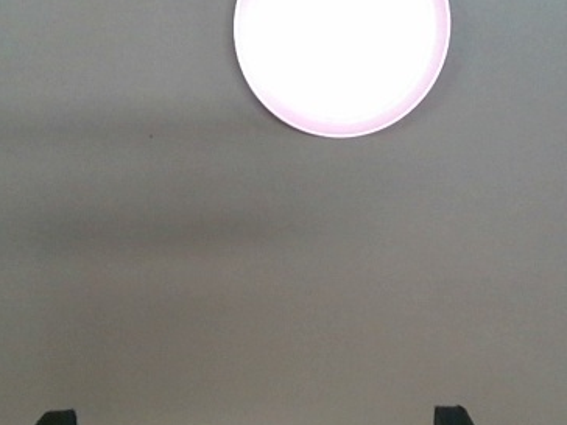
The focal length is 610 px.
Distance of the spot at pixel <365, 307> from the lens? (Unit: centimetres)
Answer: 64.5 cm.
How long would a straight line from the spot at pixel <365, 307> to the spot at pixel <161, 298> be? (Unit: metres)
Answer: 0.219 m.
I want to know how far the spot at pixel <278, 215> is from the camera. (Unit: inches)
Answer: 24.4 in.
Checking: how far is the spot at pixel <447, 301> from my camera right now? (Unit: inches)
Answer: 25.1 in.
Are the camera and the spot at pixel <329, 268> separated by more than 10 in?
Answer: Yep.
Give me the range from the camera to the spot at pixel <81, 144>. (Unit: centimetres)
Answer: 60.8 cm.
